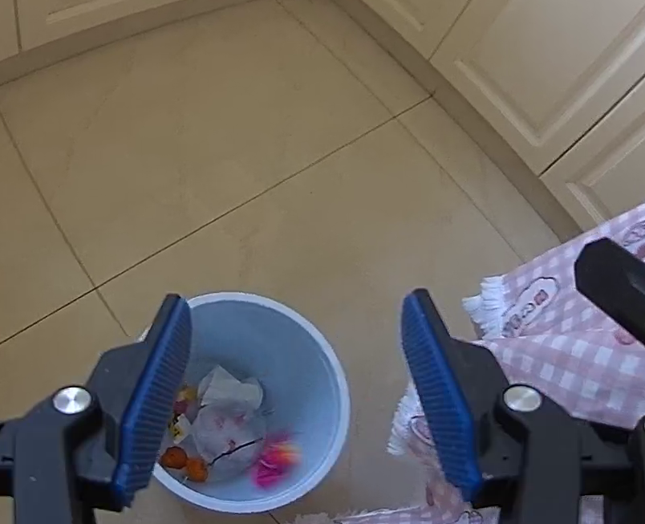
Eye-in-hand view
### Camera distance of the point at (50,201)? In m, please. Answer in JSON.
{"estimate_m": 0.776}

### Distance of the point at (91,403) from the lens? In m, please. Answer in JSON.
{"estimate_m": 0.077}

### Please identify which of the point at (397,518) and the point at (298,369) is nearest the camera. Answer in JSON.
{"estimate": "point at (397,518)"}

### Looking at this photo, what's the depth of the point at (303,38)? In m, please. Answer in JSON.
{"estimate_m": 1.179}

### Find the distance between the point at (386,21) and the camera. In m, please. Answer in JSON.
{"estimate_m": 1.212}

### Estimate the camera's range to the point at (284,463). In m, please. Answer in JSON.
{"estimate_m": 0.607}

### So how far is the point at (397,518) from the point at (303,38)? In m, please. Answer in JSON.
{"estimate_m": 1.105}

